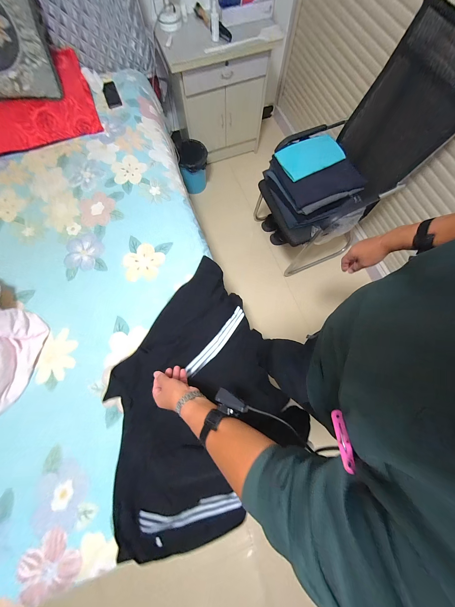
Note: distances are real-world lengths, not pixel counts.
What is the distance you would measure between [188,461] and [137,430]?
0.615 ft

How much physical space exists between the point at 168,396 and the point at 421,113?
1.48 metres

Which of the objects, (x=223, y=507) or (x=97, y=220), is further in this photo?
(x=97, y=220)

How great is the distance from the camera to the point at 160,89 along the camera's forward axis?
4.345 feet

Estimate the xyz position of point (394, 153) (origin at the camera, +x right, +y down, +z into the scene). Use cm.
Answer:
(81.3, -72.9, 100.9)

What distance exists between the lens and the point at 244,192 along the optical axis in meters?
1.72

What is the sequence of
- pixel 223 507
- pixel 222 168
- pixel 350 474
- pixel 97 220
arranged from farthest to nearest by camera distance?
pixel 222 168
pixel 97 220
pixel 223 507
pixel 350 474

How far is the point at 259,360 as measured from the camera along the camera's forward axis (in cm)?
75.2

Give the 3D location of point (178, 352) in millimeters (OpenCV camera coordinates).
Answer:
(-169, 167, 714)

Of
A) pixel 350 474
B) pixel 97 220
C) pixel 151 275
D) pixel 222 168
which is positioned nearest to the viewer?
pixel 350 474

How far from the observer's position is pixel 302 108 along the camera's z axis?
1.56 metres

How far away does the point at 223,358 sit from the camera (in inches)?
28.12

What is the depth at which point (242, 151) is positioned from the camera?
1668 millimetres

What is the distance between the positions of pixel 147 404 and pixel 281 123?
214.3cm

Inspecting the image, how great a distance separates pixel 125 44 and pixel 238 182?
3.141 ft

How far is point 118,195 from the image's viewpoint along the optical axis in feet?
3.13

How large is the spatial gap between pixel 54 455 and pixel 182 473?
1.487 ft

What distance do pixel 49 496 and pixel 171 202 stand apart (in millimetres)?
1147

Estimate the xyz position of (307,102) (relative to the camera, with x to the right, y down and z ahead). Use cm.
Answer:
(58.7, -147.2, 151.5)

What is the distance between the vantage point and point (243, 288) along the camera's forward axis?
1.42 m

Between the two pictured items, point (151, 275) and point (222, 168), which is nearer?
point (151, 275)

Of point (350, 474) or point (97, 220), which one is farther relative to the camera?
point (97, 220)

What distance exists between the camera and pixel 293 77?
4.634 feet
